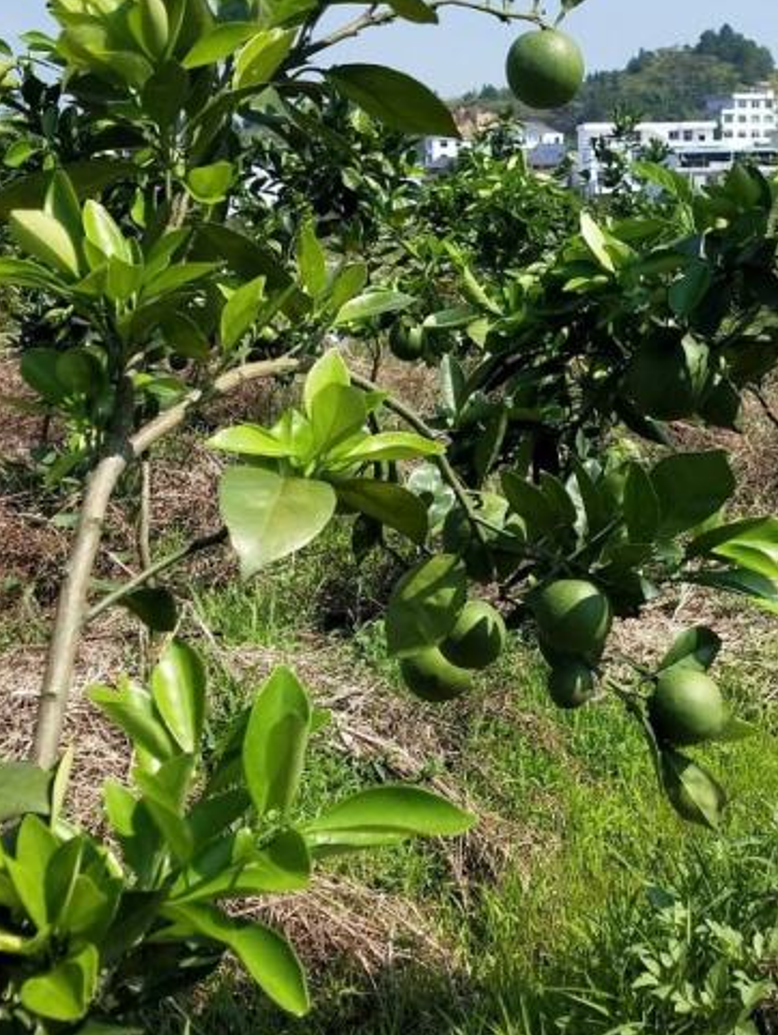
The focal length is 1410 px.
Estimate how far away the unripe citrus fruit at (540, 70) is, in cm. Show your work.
Endpoints: (545, 28), (545, 112)
True size ≈ 7.7 cm
Size in pixels = 112 − 28 = 84 px
Distance from the camera = focal length × true size / size in pixels = 1410 × 7.7 / 84 = 129.2 cm
